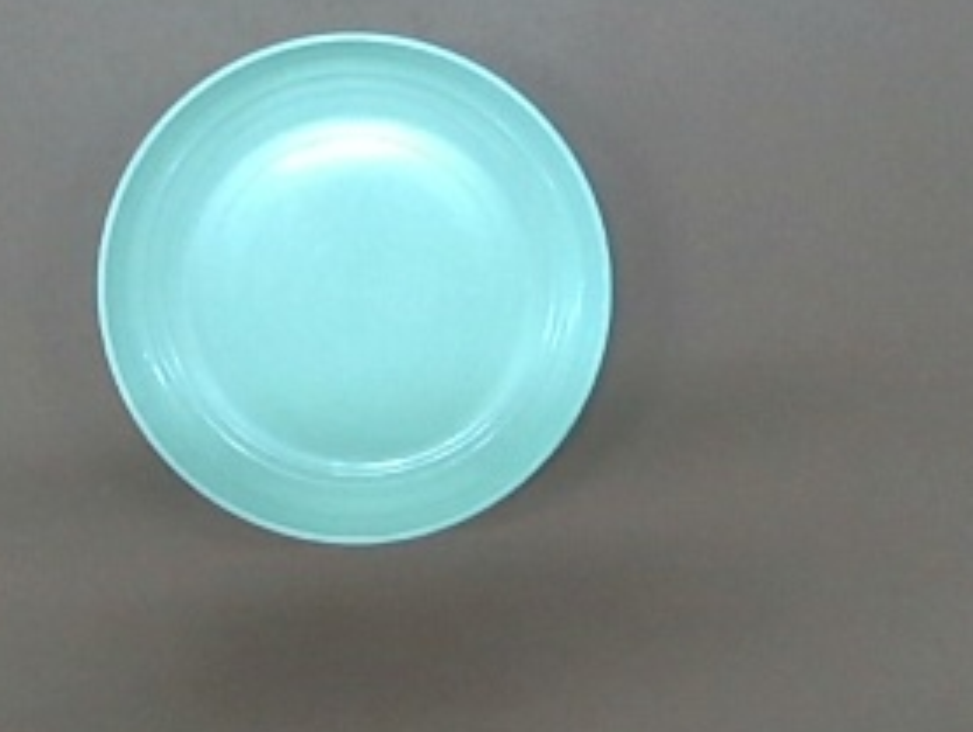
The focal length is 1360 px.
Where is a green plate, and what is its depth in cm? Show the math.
Position in the image: (355, 292)
Opposite edges: (96, 288), (610, 288)
Size in pixels = 610 − 96 = 514 px
Real size ≈ 19.8 cm
Depth = focal length × real size ÷ size in pixels = 1360 × 19.8 ÷ 514 = 52.4 cm
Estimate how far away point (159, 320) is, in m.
0.533
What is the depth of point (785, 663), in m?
0.575
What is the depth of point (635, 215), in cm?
54.4
